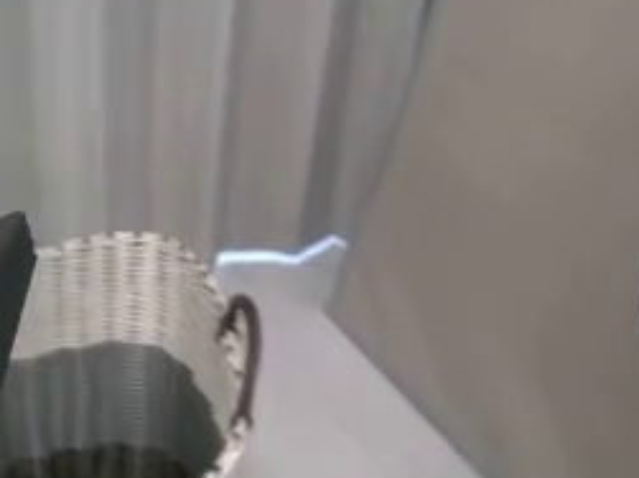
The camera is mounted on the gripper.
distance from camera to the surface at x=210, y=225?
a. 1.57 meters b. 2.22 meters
a
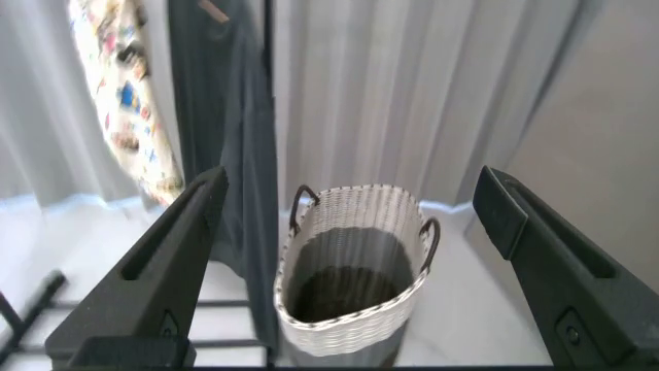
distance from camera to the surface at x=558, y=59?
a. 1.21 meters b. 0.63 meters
a
